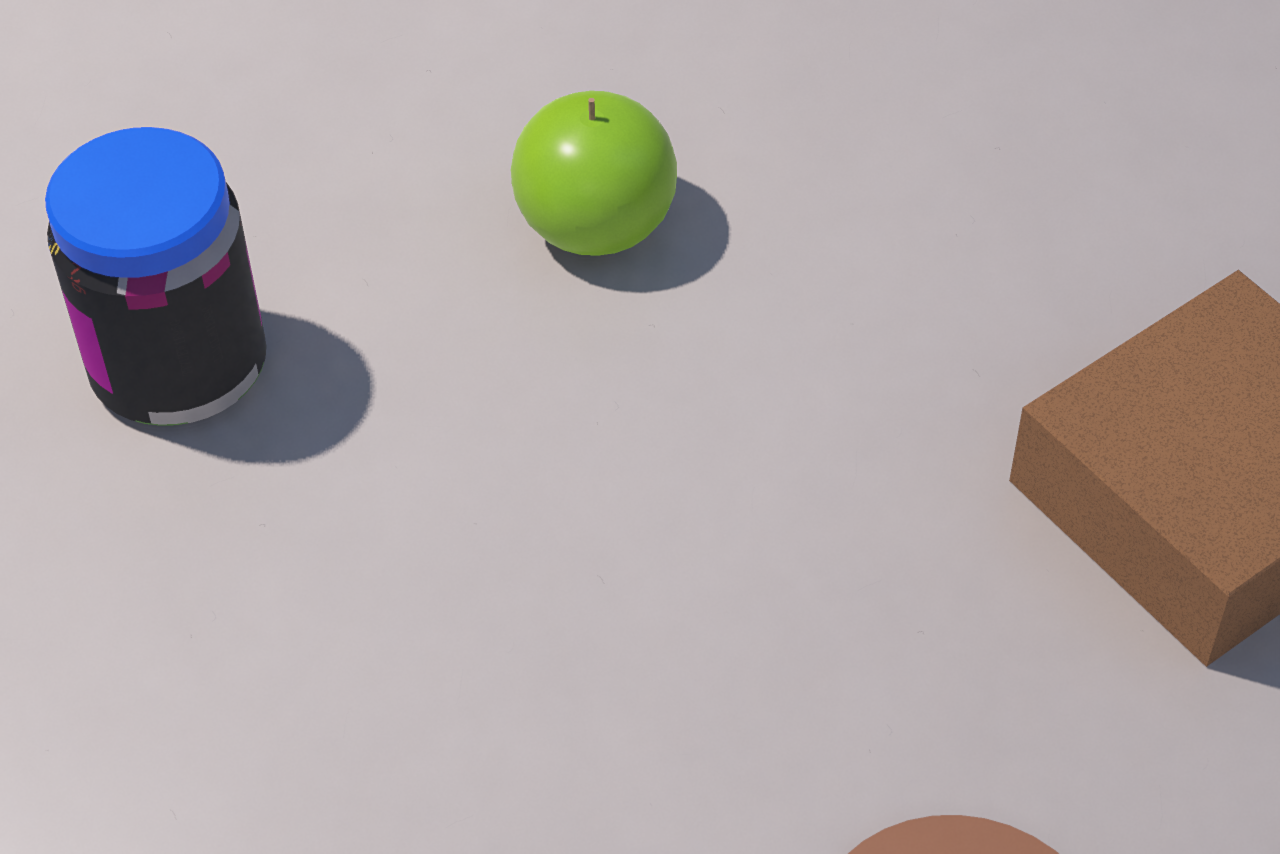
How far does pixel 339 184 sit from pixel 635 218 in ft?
0.465

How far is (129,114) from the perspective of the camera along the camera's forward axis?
3.506 ft

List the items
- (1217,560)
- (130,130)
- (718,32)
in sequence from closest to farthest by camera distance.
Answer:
(1217,560), (130,130), (718,32)

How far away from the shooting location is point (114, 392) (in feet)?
3.104

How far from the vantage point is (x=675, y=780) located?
0.862 m

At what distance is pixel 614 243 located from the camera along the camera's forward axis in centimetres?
98.8

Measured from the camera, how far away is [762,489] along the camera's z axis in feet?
3.084

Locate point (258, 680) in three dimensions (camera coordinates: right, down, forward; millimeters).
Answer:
(-139, 92, 889)

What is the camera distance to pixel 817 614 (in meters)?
0.904

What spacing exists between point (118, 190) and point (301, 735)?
8.30 inches

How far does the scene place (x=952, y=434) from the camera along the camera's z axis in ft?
3.135

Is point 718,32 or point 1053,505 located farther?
point 718,32

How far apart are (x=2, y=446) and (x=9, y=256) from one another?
0.101 meters

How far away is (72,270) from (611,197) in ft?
0.697

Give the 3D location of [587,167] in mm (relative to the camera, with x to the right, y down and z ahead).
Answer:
(-21, -103, 968)

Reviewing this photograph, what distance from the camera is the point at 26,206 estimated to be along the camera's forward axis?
1036 millimetres

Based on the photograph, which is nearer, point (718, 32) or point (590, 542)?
point (590, 542)
